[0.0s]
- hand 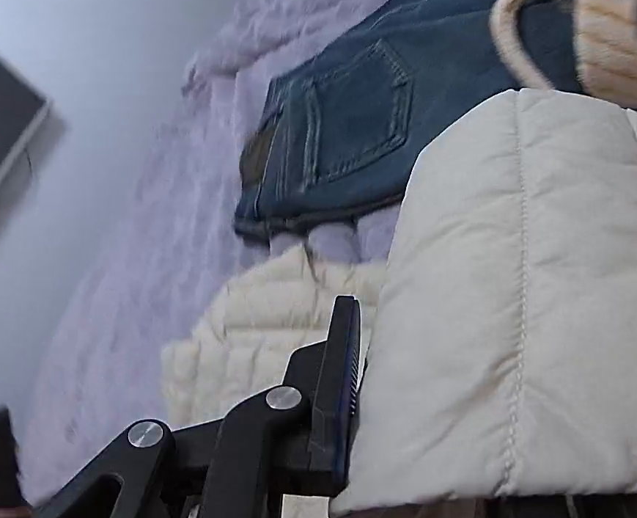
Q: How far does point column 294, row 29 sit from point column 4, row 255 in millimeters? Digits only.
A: 1320
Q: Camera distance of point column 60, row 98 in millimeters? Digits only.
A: 1565
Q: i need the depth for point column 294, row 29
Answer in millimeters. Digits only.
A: 809
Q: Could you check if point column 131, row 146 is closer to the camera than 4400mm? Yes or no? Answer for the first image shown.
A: yes
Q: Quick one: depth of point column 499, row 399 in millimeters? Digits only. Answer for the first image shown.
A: 65
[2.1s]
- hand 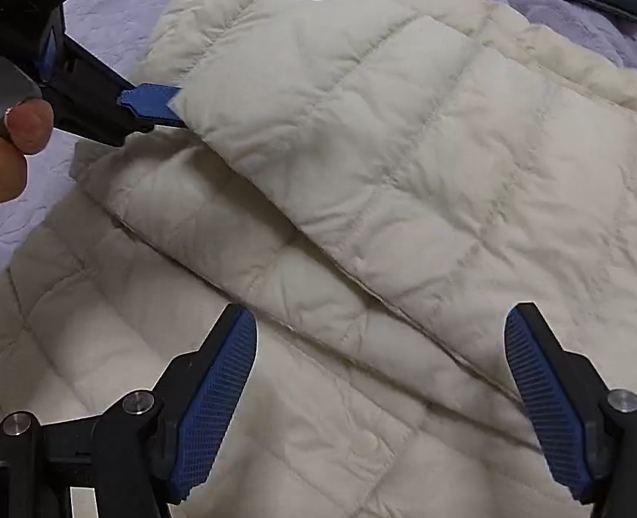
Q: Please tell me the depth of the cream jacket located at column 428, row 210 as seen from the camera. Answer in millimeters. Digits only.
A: 154
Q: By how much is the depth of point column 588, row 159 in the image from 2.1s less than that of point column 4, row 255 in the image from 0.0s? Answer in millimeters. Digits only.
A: 1214
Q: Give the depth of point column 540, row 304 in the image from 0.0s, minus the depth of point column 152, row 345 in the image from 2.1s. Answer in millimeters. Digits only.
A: -102
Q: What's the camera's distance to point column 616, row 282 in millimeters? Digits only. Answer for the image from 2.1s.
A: 135
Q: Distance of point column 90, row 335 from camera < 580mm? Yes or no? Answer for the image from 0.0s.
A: no
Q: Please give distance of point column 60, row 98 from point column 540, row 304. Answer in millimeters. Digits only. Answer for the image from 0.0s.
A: 1972
